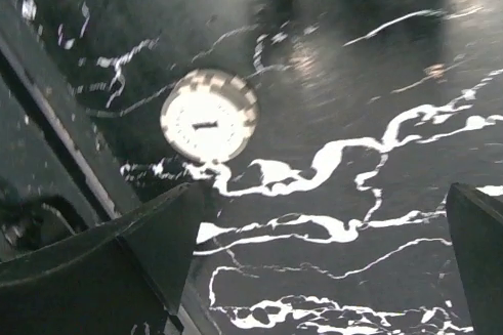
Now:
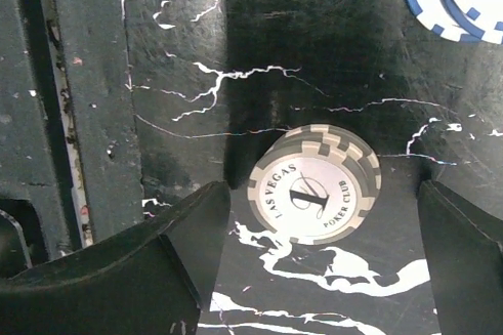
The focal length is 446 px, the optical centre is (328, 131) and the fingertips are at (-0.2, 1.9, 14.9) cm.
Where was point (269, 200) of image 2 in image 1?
[183, 136]
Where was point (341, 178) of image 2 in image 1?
[217, 103]
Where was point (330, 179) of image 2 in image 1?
[210, 107]
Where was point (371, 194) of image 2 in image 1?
[245, 107]
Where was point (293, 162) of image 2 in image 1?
[180, 103]
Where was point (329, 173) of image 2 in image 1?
[207, 102]
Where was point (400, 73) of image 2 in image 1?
[219, 14]
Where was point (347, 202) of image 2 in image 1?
[231, 119]
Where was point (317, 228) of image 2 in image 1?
[226, 146]
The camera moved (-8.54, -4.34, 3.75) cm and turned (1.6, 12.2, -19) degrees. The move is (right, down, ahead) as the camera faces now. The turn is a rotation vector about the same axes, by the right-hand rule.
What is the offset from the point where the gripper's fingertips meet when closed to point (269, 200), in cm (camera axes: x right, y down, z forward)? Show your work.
In image 1: (183, 136)
Lens distortion: small
Without the rotation = (183, 136) rotated by (-1.6, -12.2, 19) degrees = (75, 81)
Shift in x = 75 - 269 = -194 px
Pixels from centre = 75 - 328 = -253 px
Depth = (focal length * move right - pixels from centre * move ahead) / shift = (446 * (-8.54) - (-253) * 3.75) / (-194) = (-3808.84 - (-948.75)) / (-194) = -2860.09 / (-194) = 14.7 cm
Right of the camera = (x - centre x) * depth / focal length = (269 - 328) * 14.7 / 446 = -1.9 cm
Down from the camera = (y - centre y) * depth / focal length = (200 - 131) * 14.7 / 446 = 2.3 cm
Offset = (right, down, depth) - fingertips = (-1.9, 2.3, 14.7) - (-0.2, 1.9, 14.9) = (-1.7, 0.4, -0.2) cm
Would the fingertips close on that exact spot? yes
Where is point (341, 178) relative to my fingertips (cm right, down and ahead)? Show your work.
In image 1: (217, 103)
Lens distortion: small
Without the rotation = (217, 103) rotated by (-1.6, -12.2, 19) degrees = (126, 60)
Shift in x = 126 - 341 = -215 px
Pixels from centre = 126 - 328 = -202 px
Depth = (focal length * move right - pixels from centre * move ahead) / shift = (446 * (-8.54) - (-202) * 3.75) / (-215) = (-3808.84 - (-757.5)) / (-215) = -3051.34 / (-215) = 14.2 cm
Right of the camera = (x - centre x) * depth / focal length = (341 - 328) * 14.2 / 446 = 0.4 cm
Down from the camera = (y - centre y) * depth / focal length = (178 - 131) * 14.2 / 446 = 1.5 cm
Offset = (right, down, depth) - fingertips = (0.4, 1.5, 14.2) - (-0.2, 1.9, 14.9) = (0.6, -0.4, -0.7) cm
Would the fingertips close on that exact spot? yes
